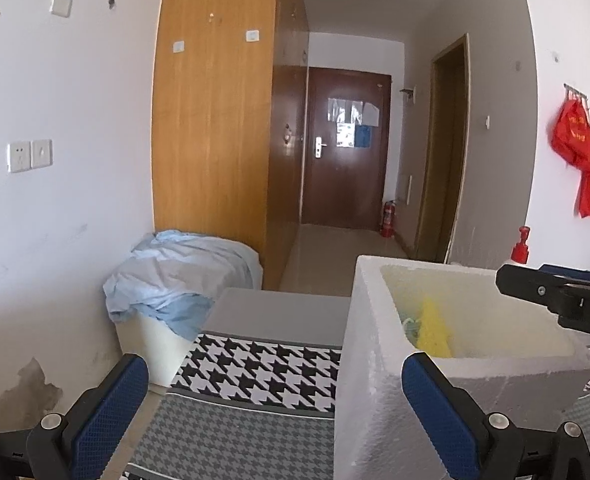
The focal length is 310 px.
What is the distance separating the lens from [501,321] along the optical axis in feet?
0.828

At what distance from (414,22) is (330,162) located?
6.711 ft

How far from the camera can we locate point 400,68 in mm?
3296

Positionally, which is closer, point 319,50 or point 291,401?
point 291,401

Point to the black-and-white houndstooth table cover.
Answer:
[251, 363]

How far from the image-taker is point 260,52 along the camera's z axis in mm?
1191

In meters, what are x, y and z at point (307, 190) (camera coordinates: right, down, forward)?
(0.166, -0.619, 3.847)

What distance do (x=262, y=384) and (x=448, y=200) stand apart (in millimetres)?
2480

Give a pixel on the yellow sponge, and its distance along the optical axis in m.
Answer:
(432, 332), 0.254 m

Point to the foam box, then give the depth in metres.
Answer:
(381, 368), 0.144 metres

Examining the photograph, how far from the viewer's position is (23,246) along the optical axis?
64.1cm

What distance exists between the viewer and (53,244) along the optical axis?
2.544 ft

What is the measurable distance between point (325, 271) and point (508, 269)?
2.420m

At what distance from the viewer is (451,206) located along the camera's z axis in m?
2.210

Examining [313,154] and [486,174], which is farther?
[313,154]

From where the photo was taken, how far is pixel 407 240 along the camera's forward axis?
10.191 ft

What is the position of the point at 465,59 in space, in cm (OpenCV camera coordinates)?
(124.2, -131.6, 168.8)

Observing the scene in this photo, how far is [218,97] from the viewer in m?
1.265

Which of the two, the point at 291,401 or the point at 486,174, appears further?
the point at 486,174

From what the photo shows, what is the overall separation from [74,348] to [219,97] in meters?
1.210
